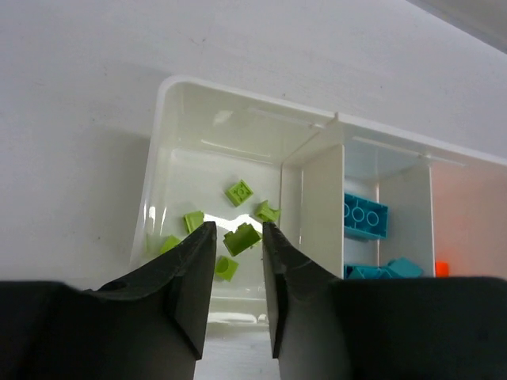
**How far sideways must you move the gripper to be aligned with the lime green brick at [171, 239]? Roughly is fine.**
Left by 6 cm.

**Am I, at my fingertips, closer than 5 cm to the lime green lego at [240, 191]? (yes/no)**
No.

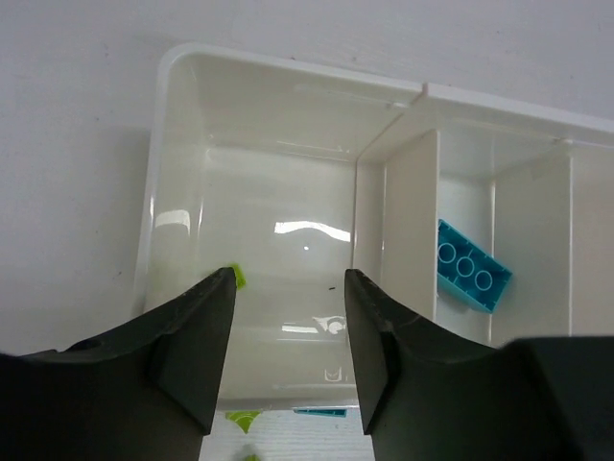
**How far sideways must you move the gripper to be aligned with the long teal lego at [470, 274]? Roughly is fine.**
Right by 11 cm.

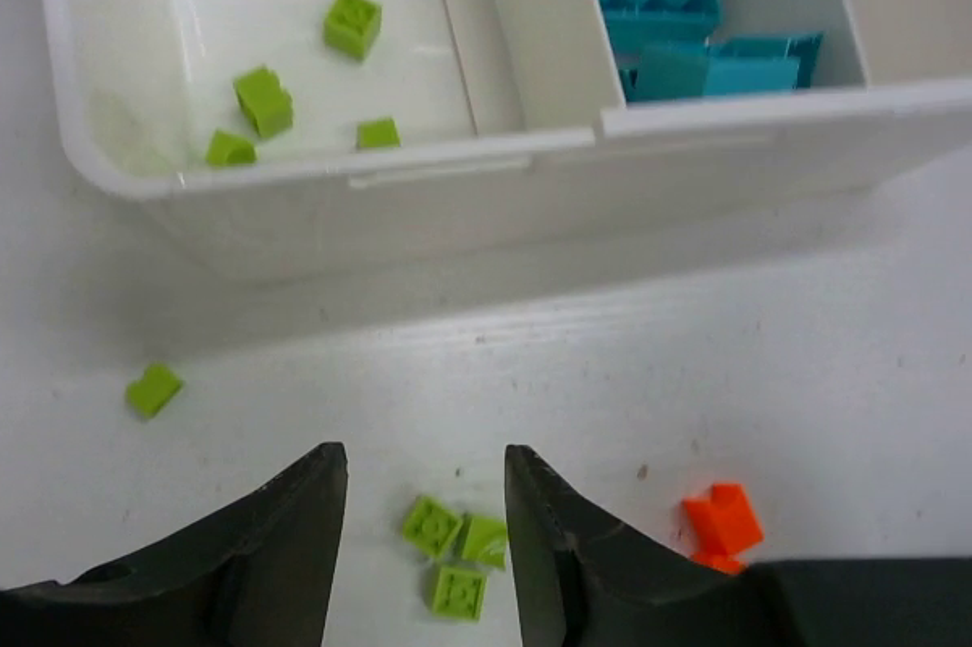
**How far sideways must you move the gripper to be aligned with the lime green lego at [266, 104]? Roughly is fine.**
Left by 6 cm.

